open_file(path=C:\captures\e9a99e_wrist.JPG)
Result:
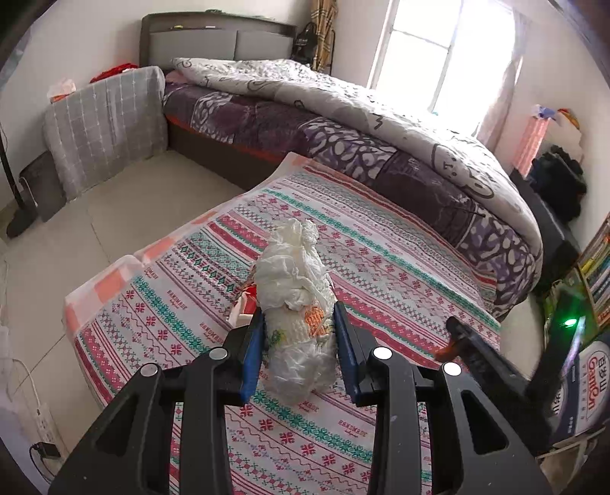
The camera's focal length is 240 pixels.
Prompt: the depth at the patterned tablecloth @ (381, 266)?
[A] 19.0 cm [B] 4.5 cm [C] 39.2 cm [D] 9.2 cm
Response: C

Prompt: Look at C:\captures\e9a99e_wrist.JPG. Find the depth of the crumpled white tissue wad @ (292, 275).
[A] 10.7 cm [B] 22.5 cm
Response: A

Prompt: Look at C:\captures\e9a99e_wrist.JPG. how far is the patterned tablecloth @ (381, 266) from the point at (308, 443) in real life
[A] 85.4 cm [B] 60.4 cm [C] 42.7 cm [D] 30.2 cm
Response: D

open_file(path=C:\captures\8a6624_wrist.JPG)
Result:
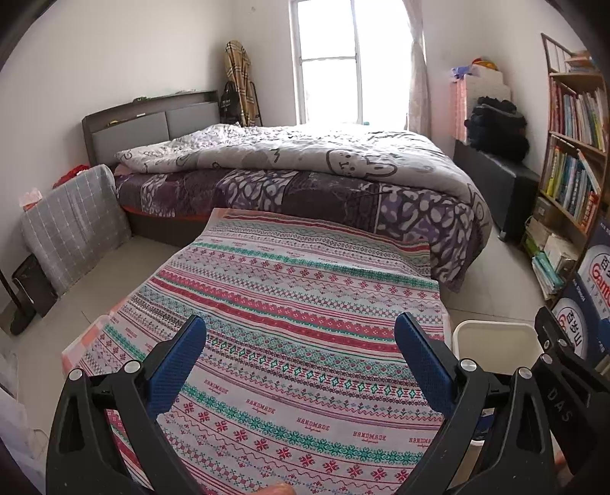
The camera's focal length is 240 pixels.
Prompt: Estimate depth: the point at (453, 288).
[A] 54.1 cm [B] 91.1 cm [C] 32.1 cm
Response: A

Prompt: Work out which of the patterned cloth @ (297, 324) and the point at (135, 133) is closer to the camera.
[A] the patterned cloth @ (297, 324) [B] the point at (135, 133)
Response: A

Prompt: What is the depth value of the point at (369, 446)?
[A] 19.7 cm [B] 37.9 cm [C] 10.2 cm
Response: A

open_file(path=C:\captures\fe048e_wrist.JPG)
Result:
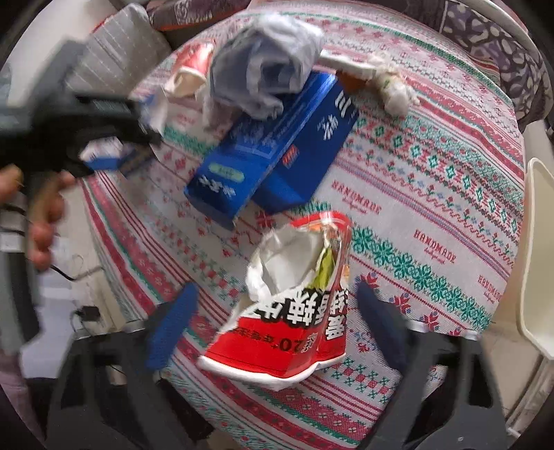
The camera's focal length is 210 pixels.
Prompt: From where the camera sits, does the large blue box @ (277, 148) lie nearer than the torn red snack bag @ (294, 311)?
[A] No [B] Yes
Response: A

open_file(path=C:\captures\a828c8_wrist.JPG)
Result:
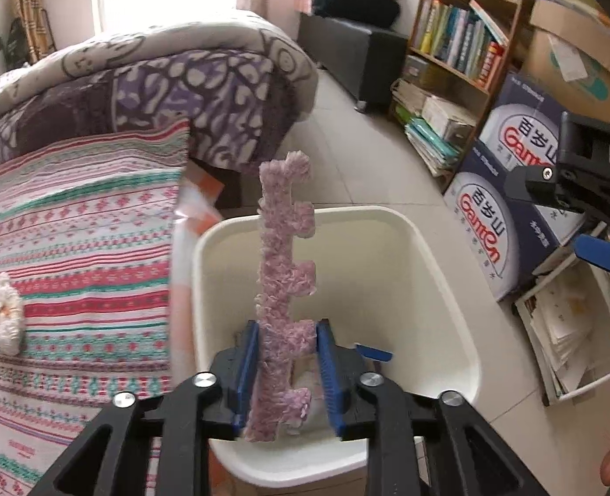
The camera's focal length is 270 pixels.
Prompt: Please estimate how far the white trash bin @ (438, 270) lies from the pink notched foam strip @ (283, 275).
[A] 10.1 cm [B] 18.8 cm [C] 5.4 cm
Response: B

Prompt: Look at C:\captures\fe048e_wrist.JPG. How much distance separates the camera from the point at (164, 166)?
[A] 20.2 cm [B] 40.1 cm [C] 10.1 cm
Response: A

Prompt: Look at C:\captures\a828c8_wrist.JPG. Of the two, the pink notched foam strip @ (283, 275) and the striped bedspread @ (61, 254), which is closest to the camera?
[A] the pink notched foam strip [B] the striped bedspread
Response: A

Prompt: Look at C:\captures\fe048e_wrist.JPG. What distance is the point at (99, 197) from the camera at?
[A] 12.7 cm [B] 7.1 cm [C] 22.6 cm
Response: C

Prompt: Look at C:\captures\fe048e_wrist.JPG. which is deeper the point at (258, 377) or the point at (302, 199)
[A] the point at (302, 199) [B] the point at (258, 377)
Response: A

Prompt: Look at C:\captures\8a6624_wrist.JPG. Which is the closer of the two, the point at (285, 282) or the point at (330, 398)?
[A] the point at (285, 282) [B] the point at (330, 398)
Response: B

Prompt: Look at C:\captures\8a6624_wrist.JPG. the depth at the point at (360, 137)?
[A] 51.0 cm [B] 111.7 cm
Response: B

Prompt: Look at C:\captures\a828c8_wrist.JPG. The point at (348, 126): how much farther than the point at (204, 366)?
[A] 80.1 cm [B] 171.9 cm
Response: A

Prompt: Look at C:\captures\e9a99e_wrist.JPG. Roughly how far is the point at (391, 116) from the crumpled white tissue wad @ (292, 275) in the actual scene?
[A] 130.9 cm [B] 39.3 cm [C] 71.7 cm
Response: C

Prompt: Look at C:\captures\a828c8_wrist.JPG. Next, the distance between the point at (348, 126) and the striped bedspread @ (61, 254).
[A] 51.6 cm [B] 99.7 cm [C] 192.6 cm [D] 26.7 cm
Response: B

